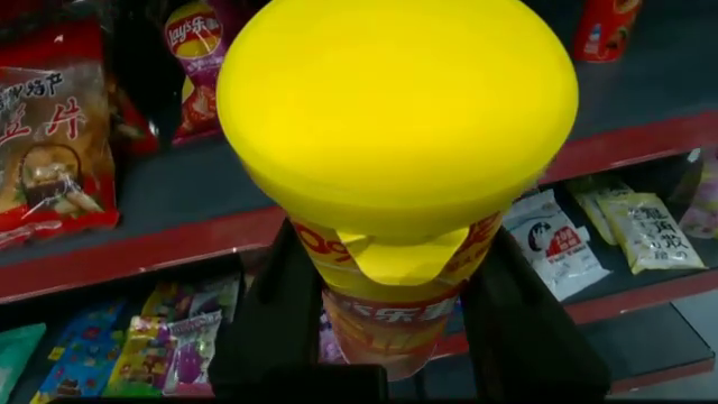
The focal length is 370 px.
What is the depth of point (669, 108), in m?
0.39
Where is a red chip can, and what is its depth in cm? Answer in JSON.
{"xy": [609, 27], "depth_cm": 46.0}
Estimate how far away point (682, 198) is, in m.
0.75
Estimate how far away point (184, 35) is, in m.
0.45
